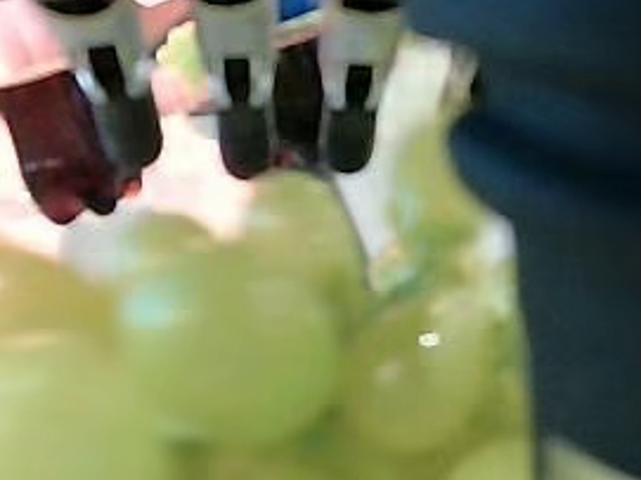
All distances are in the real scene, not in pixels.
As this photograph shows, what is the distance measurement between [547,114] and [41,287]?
0.364 feet

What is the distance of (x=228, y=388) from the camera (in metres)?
0.11

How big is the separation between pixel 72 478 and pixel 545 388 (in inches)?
2.99

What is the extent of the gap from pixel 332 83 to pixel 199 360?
0.08 m

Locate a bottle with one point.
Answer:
[53, 124]

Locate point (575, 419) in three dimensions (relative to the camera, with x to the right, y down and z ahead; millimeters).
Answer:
(20, 14, 58)

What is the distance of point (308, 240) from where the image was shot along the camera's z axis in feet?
0.49

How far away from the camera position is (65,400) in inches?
4.31

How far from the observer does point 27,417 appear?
0.352 ft

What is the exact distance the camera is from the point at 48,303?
0.445ft

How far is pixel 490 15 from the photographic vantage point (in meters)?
0.05

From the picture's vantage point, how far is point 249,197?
6.78 inches

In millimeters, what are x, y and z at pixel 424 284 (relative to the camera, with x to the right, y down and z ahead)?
(20, 9, 143)

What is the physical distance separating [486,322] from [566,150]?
0.269 ft

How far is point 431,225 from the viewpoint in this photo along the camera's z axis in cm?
15.8
